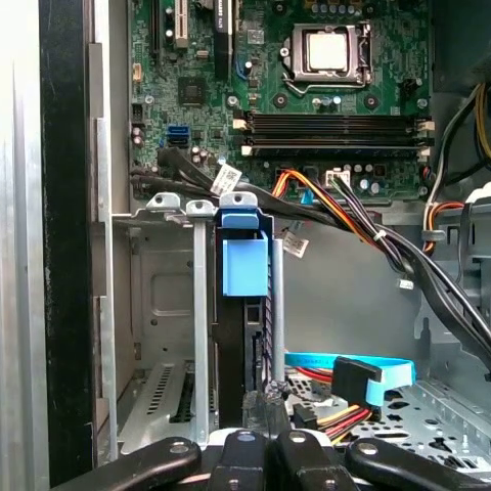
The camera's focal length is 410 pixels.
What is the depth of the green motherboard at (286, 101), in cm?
33.3
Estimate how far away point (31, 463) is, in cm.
33.8
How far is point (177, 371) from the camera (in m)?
0.306
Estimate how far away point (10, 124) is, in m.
0.329
